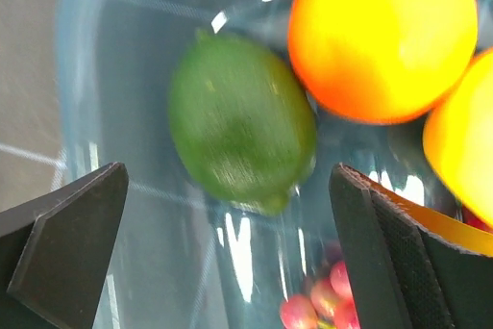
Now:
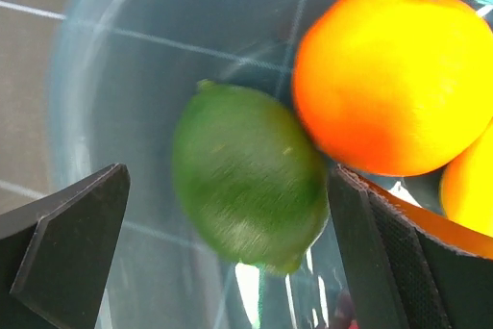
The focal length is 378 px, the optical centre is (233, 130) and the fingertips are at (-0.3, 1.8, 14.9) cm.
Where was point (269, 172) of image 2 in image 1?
[262, 122]
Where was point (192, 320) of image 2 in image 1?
[187, 278]
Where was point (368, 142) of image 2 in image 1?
[357, 91]
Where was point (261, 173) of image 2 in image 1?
[255, 123]
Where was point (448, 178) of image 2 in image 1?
[430, 124]
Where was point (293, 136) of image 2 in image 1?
[286, 86]
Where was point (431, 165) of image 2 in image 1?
[415, 112]
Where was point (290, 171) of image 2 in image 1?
[282, 120]
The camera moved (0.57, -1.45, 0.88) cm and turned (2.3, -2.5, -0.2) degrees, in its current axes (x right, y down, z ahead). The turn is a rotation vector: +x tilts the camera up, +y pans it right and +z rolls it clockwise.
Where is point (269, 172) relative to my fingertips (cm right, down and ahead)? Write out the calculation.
In image 1: (262, 122)
Lens distortion: small
Corrected for the turn = (262, 122) rotated by (-2.3, 2.5, 0.2) degrees = (279, 137)
Parallax in y = 137 - 172 = -35 px
Pixels from centre = 137 - 130 = 7 px
Depth = (focal length · move down - pixels from centre · move ahead) / parallax = (378 · (-1.45) - 7 · 0.88) / (-35) = (-548.1 - 6.16) / (-35) = -554.26 / (-35) = 15.8 cm
Right of the camera = (x - centre x) · depth / focal length = (269 - 233) · 15.8 / 378 = 1.5 cm
Down from the camera = (y - centre y) · depth / focal length = (172 - 130) · 15.8 / 378 = 1.8 cm
Offset = (right, down, depth) - fingertips = (1.5, 1.8, 15.8) - (-0.3, 1.8, 14.9) = (1.8, 0.0, 0.9) cm
If I closed now, would that point be between the fingertips? maybe
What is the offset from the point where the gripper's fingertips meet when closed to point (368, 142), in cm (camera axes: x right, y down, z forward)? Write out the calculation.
In image 1: (357, 91)
Lens distortion: small
Corrected for the turn = (357, 91) rotated by (-2.3, 2.5, 0.2) degrees = (375, 106)
Parallax in y = 106 - 142 = -36 px
Pixels from centre = 106 - 130 = -24 px
Depth = (focal length · move down - pixels from centre · move ahead) / parallax = (378 · (-1.45) - (-24) · 0.88) / (-36) = (-548.1 - (-21.12)) / (-36) = -526.98 / (-36) = 14.6 cm
Right of the camera = (x - centre x) · depth / focal length = (368 - 233) · 14.6 / 378 = 5.2 cm
Down from the camera = (y - centre y) · depth / focal length = (142 - 130) · 14.6 / 378 = 0.5 cm
Offset = (right, down, depth) - fingertips = (5.2, 0.5, 14.6) - (-0.3, 1.8, 14.9) = (5.5, -1.3, -0.3) cm
If I closed now, would that point be between the fingertips? no
